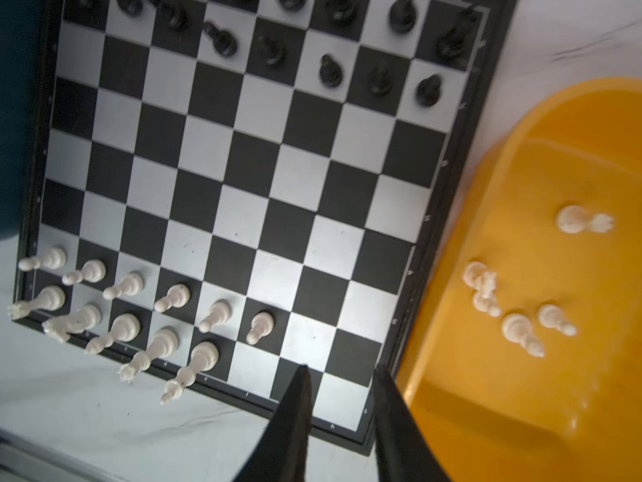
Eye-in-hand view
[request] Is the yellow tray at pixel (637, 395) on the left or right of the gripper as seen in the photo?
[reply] right
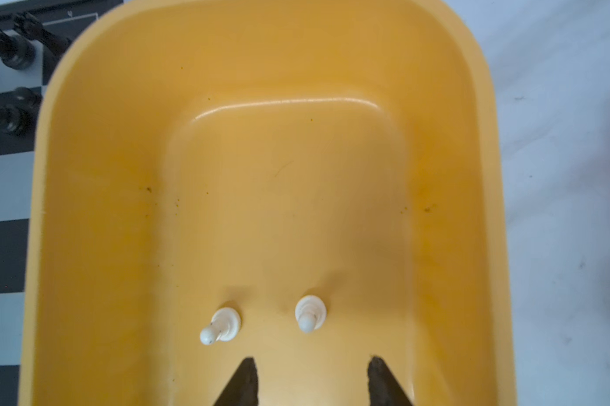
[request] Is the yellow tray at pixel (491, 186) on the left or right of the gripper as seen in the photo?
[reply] right
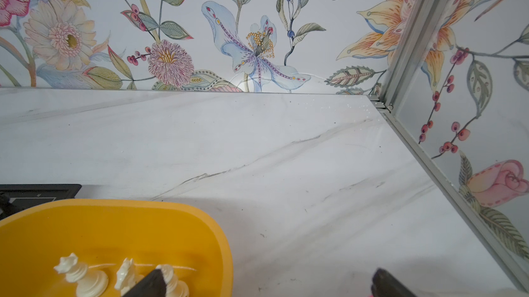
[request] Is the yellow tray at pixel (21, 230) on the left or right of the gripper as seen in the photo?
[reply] left
